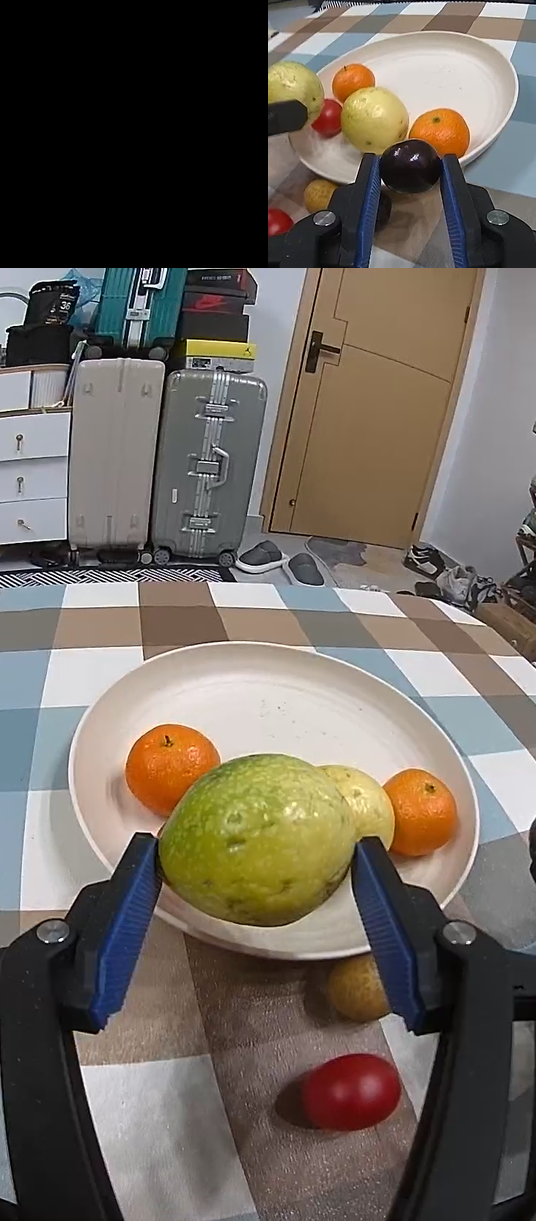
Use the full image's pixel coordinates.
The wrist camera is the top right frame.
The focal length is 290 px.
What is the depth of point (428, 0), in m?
1.953
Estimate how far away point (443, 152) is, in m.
0.178
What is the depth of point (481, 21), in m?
0.376
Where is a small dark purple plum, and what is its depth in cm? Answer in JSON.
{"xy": [411, 166], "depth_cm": 11.3}
